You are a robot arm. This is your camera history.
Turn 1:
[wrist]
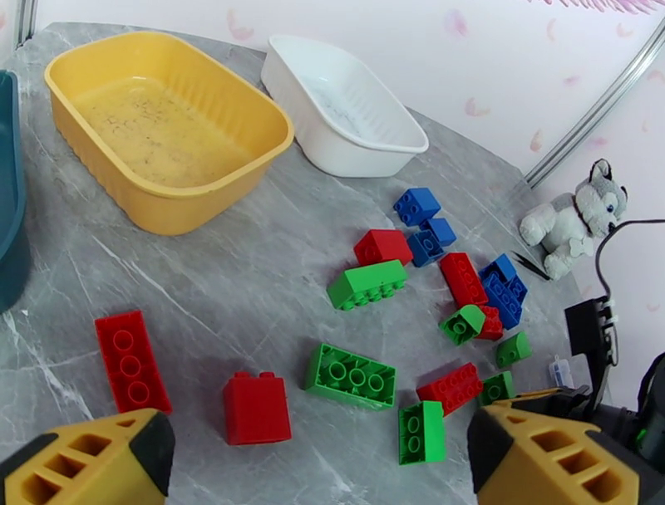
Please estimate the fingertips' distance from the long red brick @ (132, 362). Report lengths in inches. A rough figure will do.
6
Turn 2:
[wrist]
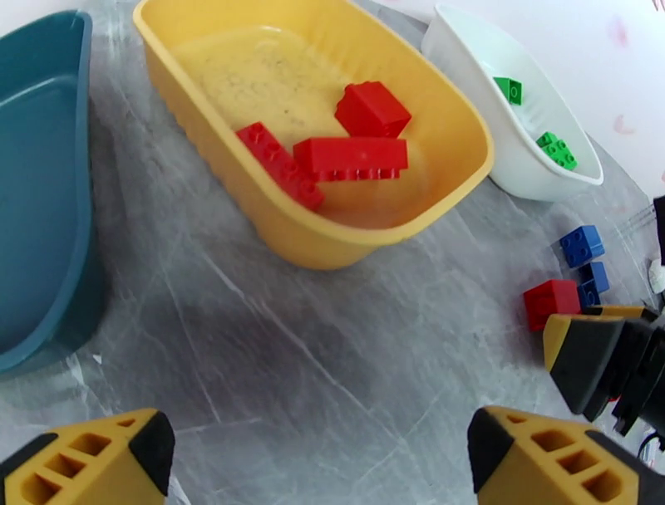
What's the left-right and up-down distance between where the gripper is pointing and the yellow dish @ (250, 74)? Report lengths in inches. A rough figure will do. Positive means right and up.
(-2, +4)
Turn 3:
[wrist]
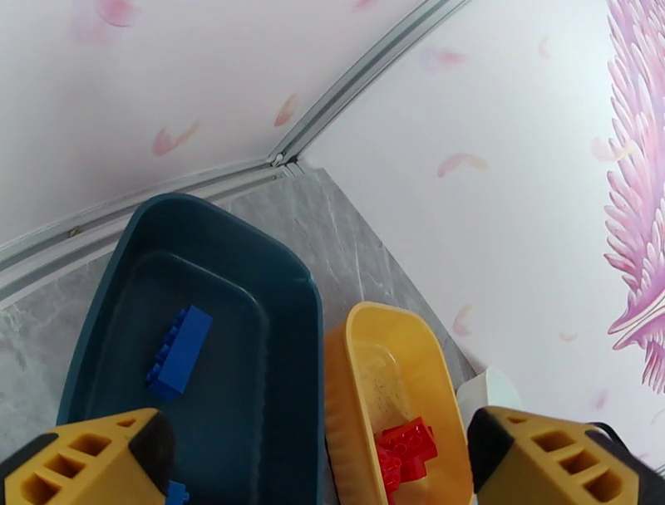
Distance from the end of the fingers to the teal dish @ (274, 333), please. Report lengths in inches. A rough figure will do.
9
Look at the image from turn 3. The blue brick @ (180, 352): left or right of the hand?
left
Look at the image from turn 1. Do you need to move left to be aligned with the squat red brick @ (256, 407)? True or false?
true
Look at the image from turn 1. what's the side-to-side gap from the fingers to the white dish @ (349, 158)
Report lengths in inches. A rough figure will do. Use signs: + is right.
+1
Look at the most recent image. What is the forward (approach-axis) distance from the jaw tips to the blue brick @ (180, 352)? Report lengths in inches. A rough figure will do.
4
